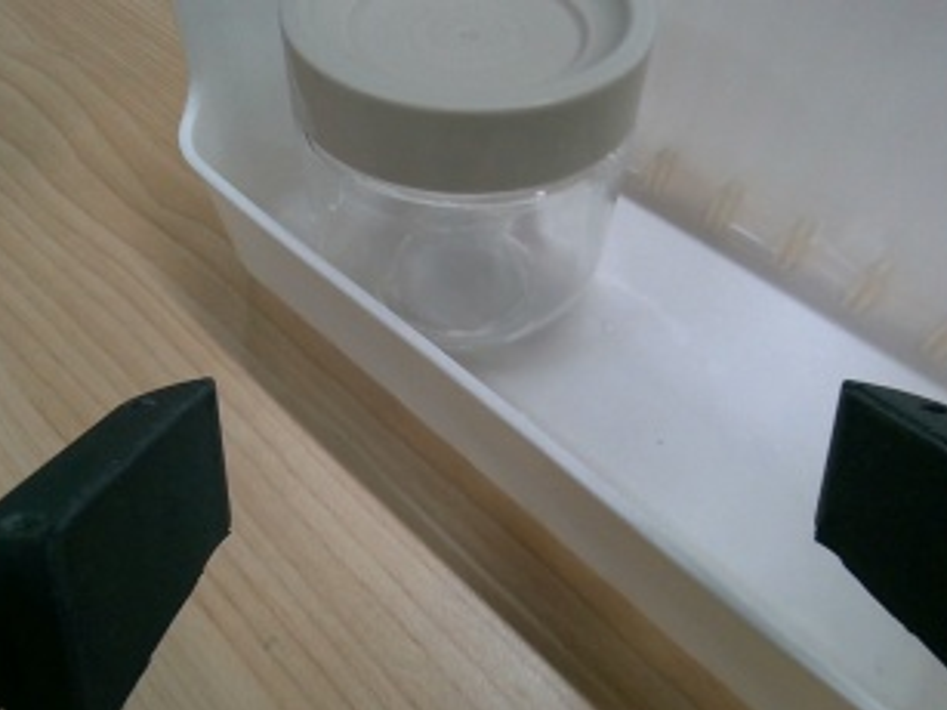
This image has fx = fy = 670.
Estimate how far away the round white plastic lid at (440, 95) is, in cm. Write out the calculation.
Physical size ~ 6.9 cm
Edges: (294, 95), (636, 95)
Size in the image = 636 - 294 = 342 px
Depth = focal length * physical size / size in the image = 670 * 6.9 / 342 = 13.5 cm
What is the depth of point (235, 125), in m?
0.193
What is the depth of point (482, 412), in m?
0.135
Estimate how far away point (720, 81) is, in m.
0.202
